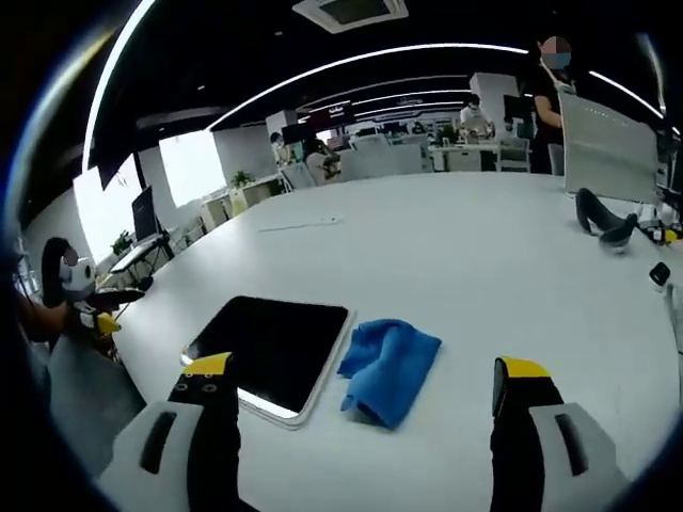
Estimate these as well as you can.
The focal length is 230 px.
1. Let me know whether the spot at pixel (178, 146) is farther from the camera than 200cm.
Yes
